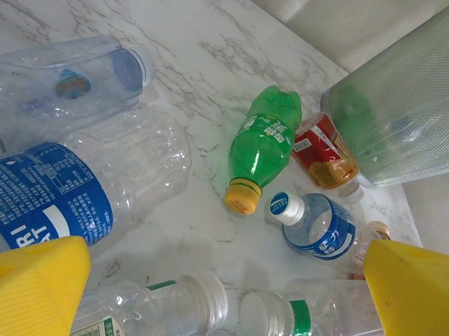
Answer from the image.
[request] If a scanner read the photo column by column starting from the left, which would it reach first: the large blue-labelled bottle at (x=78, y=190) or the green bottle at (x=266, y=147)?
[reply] the large blue-labelled bottle
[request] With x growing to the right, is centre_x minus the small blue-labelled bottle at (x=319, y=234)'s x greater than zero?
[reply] no
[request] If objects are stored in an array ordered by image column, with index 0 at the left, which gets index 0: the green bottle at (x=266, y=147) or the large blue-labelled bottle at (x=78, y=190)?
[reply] the large blue-labelled bottle
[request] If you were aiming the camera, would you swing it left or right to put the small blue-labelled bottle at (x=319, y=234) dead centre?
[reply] right
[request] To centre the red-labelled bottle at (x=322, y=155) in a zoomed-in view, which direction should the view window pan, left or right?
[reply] right
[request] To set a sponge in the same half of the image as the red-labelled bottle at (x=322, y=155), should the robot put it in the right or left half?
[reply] right
